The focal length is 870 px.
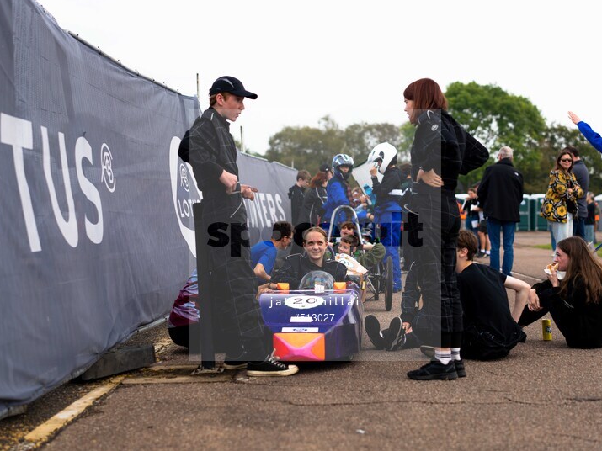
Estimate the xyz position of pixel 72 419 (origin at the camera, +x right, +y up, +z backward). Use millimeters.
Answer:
(-1195, -1016, -4556)

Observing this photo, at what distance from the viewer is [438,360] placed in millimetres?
5602

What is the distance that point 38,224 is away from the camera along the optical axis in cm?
501

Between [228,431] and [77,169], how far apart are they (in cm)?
252

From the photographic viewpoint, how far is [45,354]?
192 inches

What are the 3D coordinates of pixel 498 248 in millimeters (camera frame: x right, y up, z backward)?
(2806, -330, -12321)

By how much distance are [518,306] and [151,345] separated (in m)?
2.98

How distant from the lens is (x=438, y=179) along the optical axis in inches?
226

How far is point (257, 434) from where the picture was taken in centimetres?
417

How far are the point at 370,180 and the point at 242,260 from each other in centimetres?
666

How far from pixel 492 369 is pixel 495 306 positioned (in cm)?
65

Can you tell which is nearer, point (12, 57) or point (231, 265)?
point (12, 57)

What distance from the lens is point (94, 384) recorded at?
5593mm

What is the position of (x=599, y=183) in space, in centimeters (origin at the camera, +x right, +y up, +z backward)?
(2749, 383, -7949)

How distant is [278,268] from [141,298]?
1.23 m

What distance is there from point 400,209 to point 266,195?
23.9 feet

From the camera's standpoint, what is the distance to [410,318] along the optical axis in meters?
7.41

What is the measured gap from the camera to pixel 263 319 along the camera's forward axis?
20.8ft

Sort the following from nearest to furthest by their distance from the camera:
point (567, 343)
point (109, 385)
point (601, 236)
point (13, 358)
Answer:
1. point (13, 358)
2. point (109, 385)
3. point (567, 343)
4. point (601, 236)

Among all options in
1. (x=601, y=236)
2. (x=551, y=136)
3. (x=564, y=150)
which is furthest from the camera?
(x=551, y=136)

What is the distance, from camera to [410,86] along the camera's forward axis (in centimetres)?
590

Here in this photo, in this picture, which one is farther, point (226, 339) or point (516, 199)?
point (516, 199)

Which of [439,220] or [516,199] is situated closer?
[439,220]
